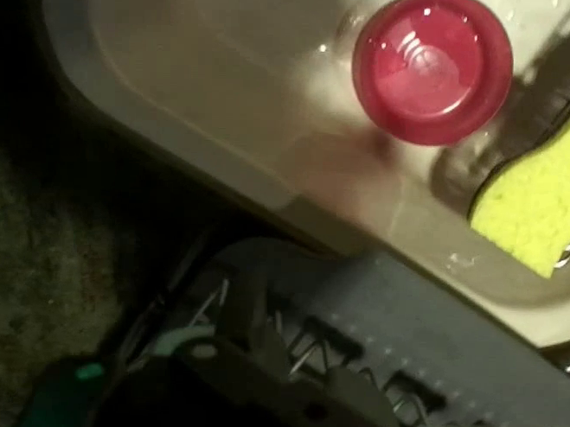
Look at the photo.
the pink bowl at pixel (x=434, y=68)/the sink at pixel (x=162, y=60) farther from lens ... the pink bowl
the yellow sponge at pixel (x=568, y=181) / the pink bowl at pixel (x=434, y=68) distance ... 178 mm
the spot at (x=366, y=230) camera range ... 414 mm
